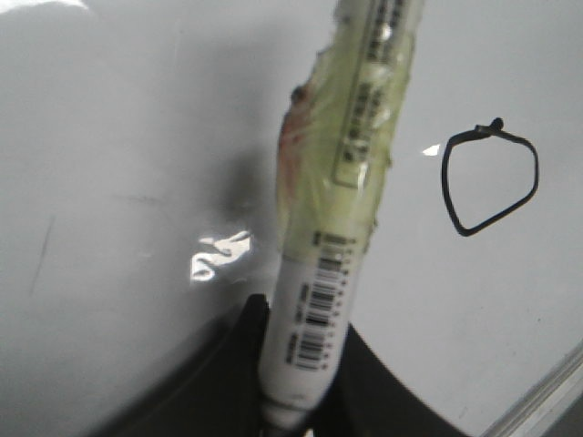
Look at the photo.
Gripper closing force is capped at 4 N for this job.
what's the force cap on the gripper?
4 N

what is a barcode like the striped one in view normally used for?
scanning to identify a product

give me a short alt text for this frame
Blurry close-up of a slim printed item above a glossy pale surface.

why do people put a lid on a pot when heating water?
It traps heat and steam, so the water boils faster.

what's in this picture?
A close-up, slightly blurry view of a white and yellow-green printed tube-like object in front of a shiny whitish surface, with a thin black loop shape off to the right.

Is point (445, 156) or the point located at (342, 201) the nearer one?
the point located at (342, 201)

